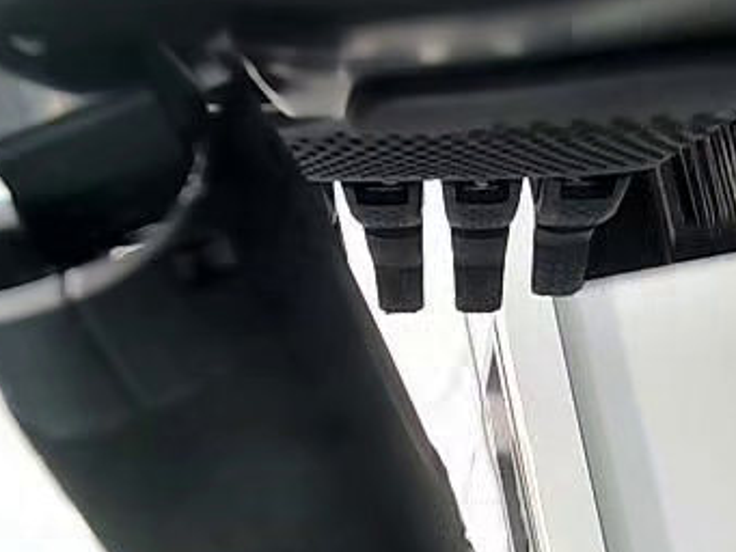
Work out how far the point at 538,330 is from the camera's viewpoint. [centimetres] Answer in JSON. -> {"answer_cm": 50}
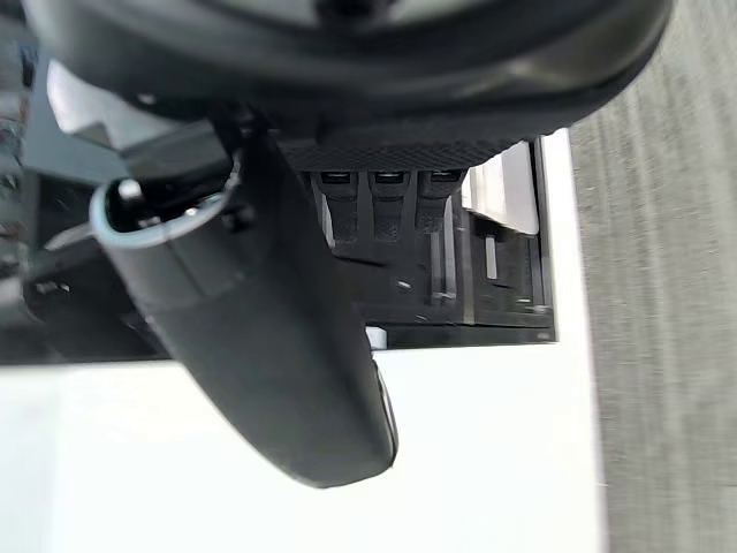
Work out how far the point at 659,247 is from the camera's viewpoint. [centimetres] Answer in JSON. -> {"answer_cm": 58}
